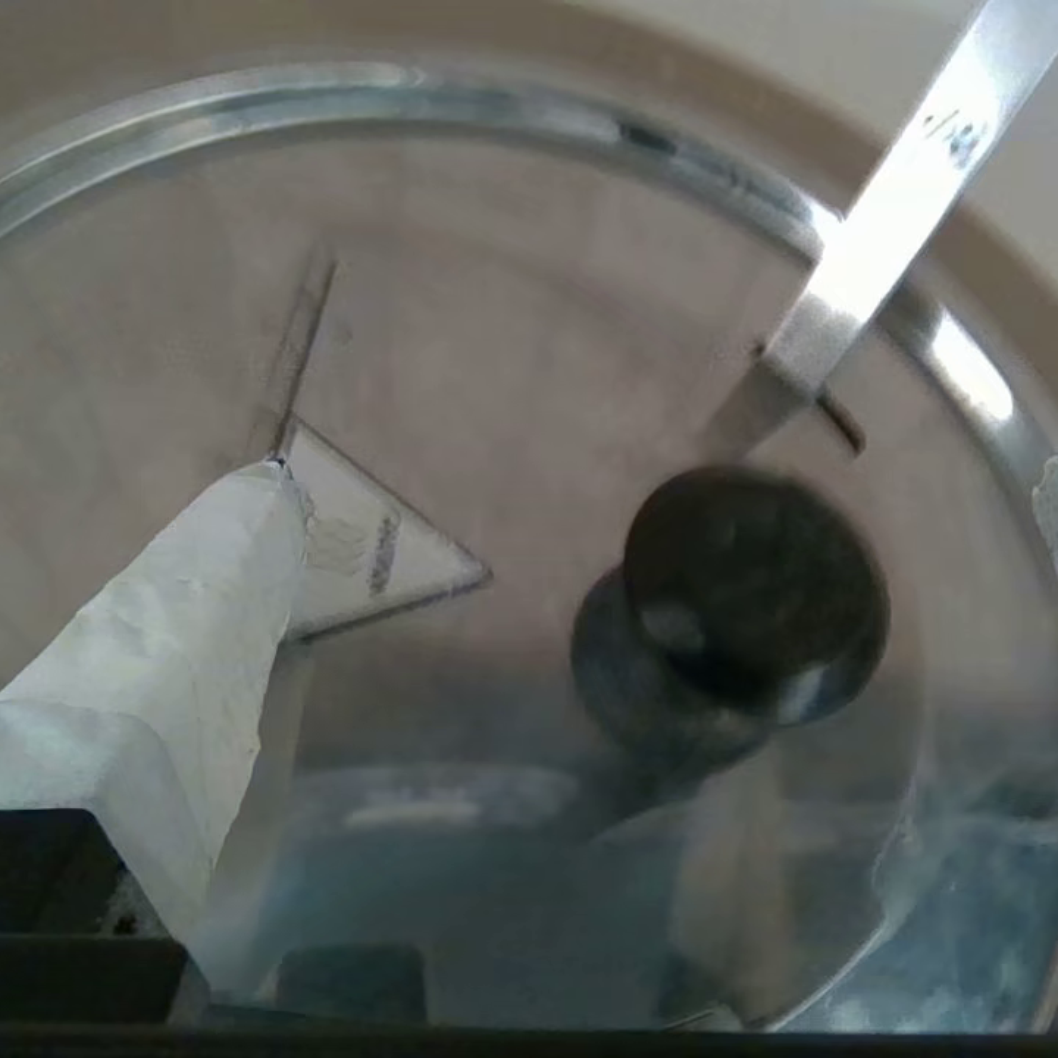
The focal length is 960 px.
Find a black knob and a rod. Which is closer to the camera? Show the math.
Black knob: at (750, 588), depth ≈ 14.2 cm
Rod: at (897, 206), depth ≈ 18.4 cm
Comparison: 14.2 < 18.4
Answer: black knob
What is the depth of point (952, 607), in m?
0.195
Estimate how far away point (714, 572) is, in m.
0.142
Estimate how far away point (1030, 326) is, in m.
0.237
